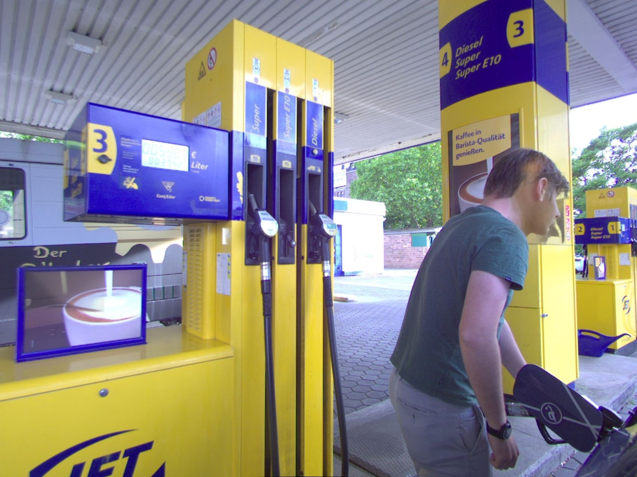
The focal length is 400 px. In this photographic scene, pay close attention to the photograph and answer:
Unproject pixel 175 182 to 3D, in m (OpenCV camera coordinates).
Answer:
(-0.55, -0.21, 1.50)

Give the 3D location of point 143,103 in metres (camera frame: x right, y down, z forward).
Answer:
(-0.55, -0.41, 1.22)

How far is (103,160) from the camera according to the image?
1.22m

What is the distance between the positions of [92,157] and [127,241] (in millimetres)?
3791

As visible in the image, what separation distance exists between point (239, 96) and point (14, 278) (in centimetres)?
397

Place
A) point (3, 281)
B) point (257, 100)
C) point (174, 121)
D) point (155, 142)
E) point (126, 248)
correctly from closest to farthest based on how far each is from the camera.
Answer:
1. point (155, 142)
2. point (174, 121)
3. point (257, 100)
4. point (3, 281)
5. point (126, 248)

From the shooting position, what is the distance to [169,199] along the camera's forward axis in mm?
1255

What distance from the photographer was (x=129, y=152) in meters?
1.19

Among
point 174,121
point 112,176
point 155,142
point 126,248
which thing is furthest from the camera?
point 126,248

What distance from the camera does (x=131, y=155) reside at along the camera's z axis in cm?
140

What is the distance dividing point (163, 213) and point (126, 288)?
3.99 m

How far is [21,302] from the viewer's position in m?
4.23

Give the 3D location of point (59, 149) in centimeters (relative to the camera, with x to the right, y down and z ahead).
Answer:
(-306, -102, 459)

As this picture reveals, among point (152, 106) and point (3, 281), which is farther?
point (3, 281)

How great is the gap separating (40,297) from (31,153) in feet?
5.21

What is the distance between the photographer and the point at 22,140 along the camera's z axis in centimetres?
442

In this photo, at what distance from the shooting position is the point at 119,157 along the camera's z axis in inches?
52.2

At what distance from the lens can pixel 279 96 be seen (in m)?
1.51

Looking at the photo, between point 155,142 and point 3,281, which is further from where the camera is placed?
point 3,281

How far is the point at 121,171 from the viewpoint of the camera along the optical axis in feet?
4.45

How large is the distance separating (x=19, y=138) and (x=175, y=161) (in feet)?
14.2

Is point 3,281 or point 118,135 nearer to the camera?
point 118,135

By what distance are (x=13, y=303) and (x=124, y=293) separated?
1113 millimetres
